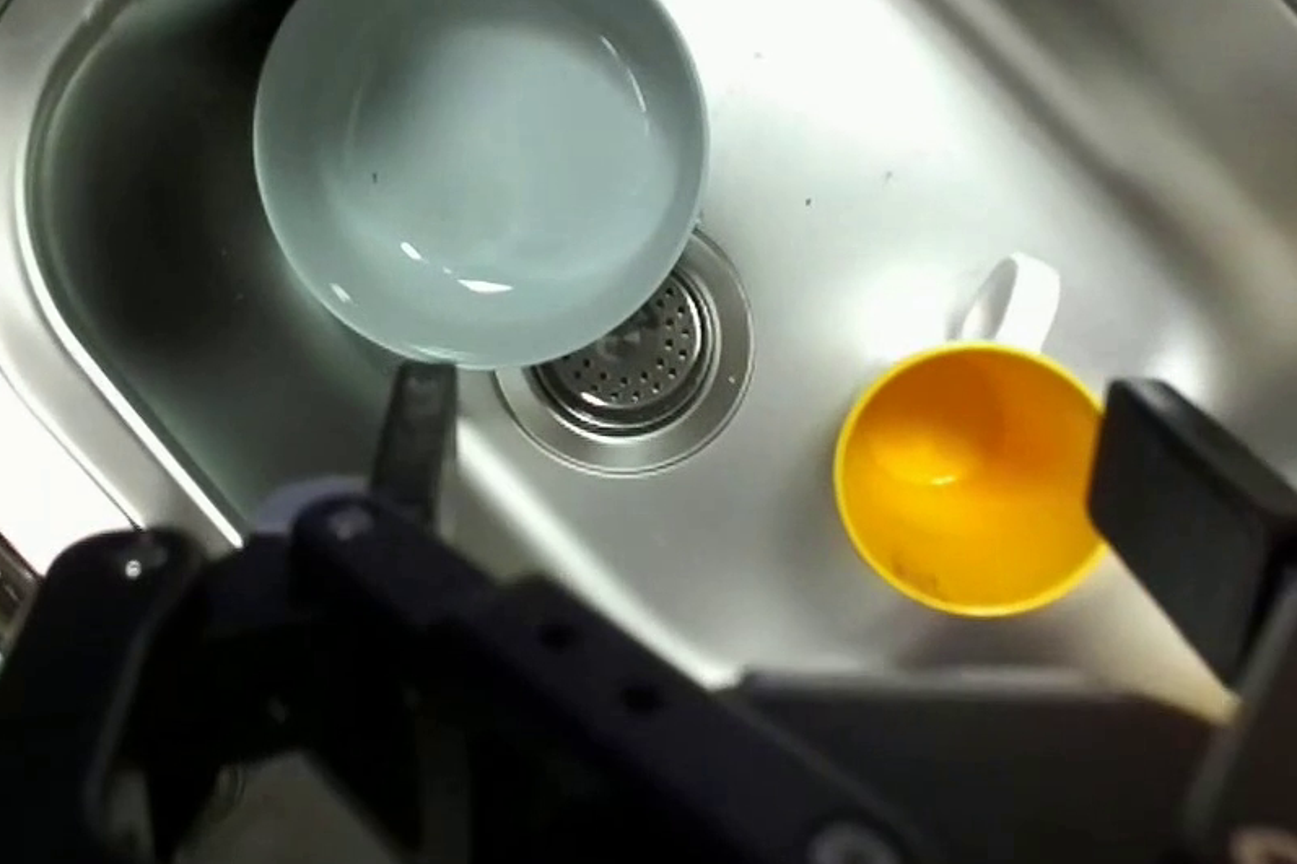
Does the white-and-yellow mug at x=969, y=479 fit in 67mm of space side to side? Answer yes or no.
Answer:
No.
For the log: distance between the pale grey bowl at x=479, y=135 and the stainless-steel sink at x=1234, y=251?
Answer:
307mm.
